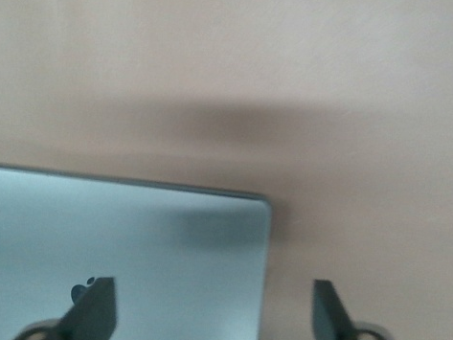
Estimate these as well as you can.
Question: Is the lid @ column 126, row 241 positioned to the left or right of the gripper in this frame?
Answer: The lid @ column 126, row 241? left.

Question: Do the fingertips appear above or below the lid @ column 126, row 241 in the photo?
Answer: The fingertips appear below the lid @ column 126, row 241 in the photo.

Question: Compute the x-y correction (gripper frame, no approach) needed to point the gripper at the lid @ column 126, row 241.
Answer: The gripper should go 0.086 meters to the left and 0.030 meters down.

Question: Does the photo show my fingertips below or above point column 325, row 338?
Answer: The fingertips appear above point column 325, row 338 in the photo.

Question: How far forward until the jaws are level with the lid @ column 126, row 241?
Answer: 0.149 meters in the pointing direction.

